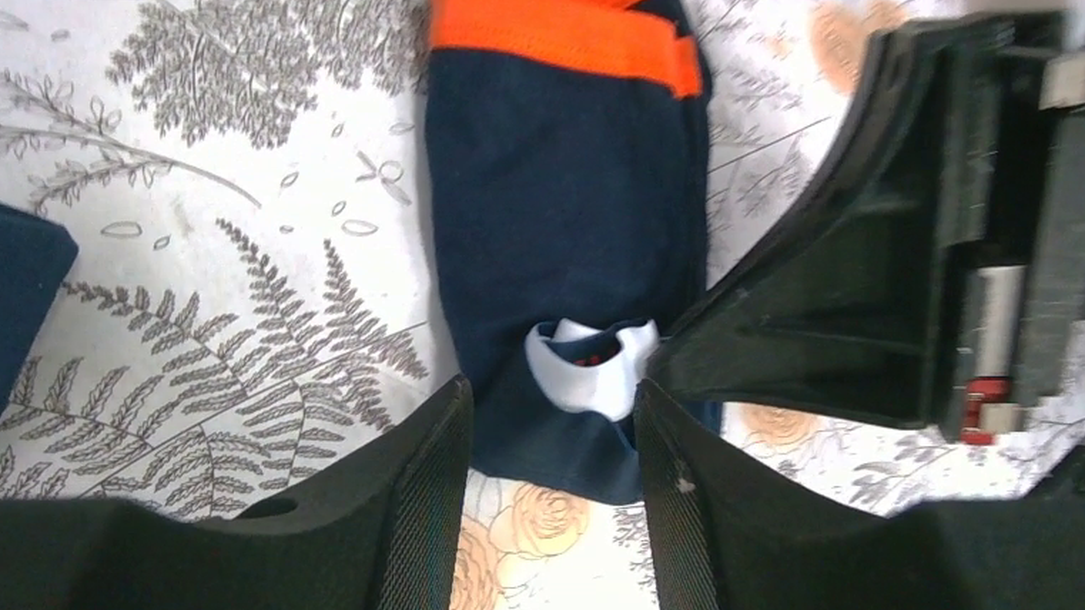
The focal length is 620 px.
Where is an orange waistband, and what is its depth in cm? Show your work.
Location: (559, 32)
Opposite edges: (432, 10), (690, 60)
Size in the image = sqrt((690 - 432)^2 + (60 - 10)^2) = 263 px
Actual size ≈ 8.7 cm
Distance = focal length * actual size / size in the image = 620 * 8.7 / 263 = 20.5 cm
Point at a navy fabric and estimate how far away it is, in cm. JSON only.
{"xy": [17, 250], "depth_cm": 13.2}
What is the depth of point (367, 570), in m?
0.066
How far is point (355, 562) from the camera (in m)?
0.062
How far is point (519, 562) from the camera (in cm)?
19.0
